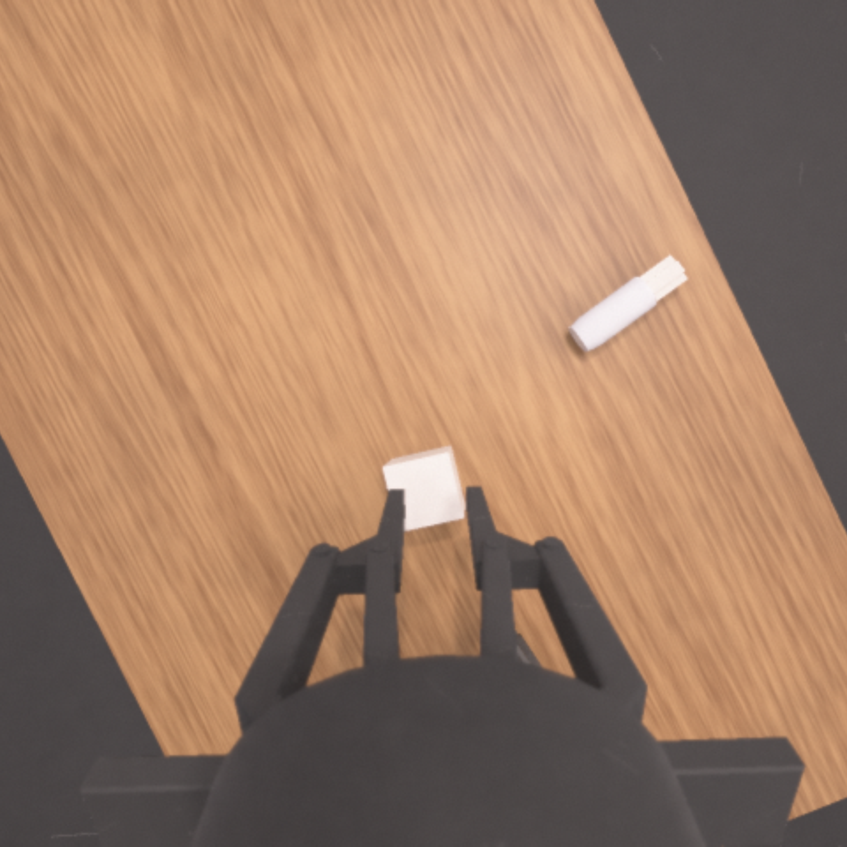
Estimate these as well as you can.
In this image, the plug at 627,304 sits on the gripper's right.
My fingers reach the surface at 697,334 once I move 109 millimetres to the right, 38 millimetres up and 68 millimetres forward.
The TCP, moving up or down in the tool frame to center on the plug at 627,304, needs to go 52 millimetres up.
With the gripper as reference, the surface at 540,466 sits to the right.
Looking through the camera, the surface at 540,466 is about 243 millimetres away.
